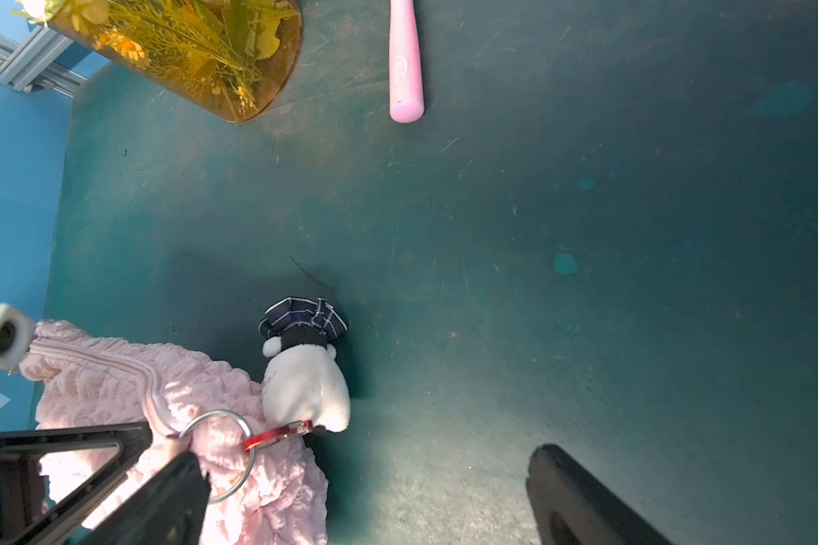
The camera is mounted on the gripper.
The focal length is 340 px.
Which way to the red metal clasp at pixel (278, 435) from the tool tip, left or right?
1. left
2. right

1

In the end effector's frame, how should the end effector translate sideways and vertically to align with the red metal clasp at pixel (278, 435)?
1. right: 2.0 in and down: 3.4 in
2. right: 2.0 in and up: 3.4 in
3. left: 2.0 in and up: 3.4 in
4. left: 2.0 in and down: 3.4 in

4

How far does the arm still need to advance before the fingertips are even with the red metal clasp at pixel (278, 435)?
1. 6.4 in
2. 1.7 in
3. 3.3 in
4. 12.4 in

3

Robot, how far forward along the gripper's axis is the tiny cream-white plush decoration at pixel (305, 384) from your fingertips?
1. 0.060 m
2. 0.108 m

2

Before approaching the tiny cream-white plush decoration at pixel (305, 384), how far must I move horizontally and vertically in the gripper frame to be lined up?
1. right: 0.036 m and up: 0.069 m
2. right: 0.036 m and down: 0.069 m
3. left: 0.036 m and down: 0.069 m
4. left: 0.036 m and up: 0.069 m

3

